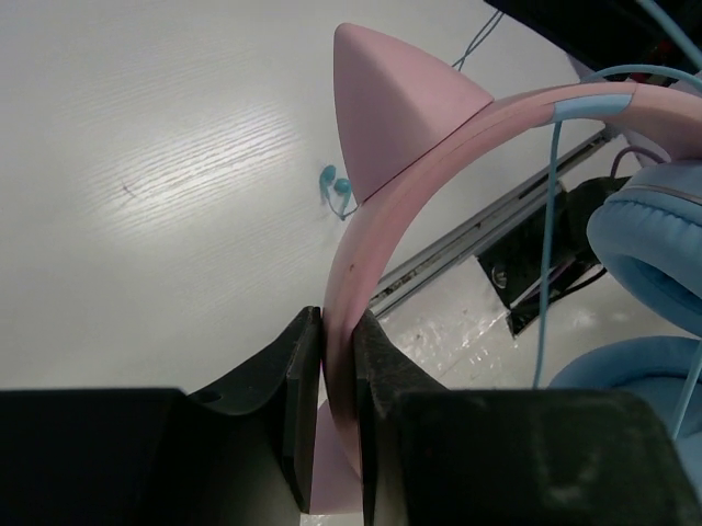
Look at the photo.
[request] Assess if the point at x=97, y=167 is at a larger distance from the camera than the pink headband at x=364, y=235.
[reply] yes
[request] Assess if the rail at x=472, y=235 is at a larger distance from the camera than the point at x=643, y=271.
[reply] yes
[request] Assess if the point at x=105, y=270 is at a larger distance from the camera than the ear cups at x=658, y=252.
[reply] yes
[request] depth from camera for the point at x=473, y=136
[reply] 11.0 cm
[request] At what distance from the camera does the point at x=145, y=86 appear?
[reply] 38.7 cm
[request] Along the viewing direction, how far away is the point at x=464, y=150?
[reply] 11.0 cm
